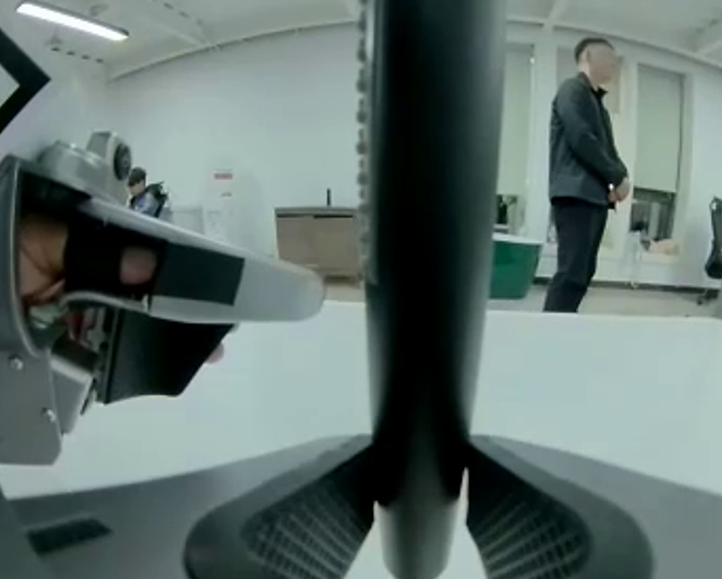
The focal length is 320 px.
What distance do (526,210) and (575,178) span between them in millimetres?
1912

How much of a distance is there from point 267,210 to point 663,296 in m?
4.310

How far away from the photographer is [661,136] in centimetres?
221.2

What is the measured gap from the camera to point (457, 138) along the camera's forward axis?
0.057m

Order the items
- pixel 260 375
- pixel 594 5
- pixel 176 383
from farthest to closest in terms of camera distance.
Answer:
pixel 594 5 > pixel 260 375 > pixel 176 383

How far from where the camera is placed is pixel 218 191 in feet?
10.047

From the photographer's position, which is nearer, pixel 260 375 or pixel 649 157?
pixel 260 375

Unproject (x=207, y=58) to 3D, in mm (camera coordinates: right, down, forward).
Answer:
(-1829, -2530, 3025)

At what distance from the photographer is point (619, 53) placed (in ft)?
6.655

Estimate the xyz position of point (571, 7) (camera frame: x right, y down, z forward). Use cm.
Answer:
(180.3, -262.6, 188.1)

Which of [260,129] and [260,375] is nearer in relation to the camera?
[260,375]

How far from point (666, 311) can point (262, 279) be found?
329.8 centimetres

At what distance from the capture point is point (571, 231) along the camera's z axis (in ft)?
3.876

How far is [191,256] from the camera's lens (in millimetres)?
110

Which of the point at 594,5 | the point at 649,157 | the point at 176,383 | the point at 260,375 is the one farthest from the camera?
the point at 649,157

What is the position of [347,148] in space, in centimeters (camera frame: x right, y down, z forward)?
(-16.7, -137.8, 299.9)

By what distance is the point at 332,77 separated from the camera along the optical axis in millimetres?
2816

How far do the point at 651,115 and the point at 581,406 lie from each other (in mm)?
3657

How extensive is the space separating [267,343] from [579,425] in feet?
2.432

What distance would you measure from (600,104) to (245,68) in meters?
3.386

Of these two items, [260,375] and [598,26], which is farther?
[598,26]

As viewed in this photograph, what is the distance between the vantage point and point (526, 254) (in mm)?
2282

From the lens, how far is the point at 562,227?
1.214 metres
